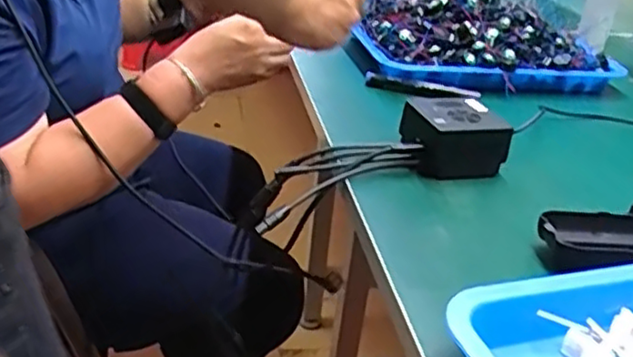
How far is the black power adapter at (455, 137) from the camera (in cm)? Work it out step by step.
Edge pixels: (399, 133), (513, 133)
Real size ≈ 10.6 cm
Apparent size = 513 - 399 = 114 px
Focal length ≈ 680 px
Distance = focal length × real size / apparent size = 680 × 10.6 / 114 = 63.2 cm
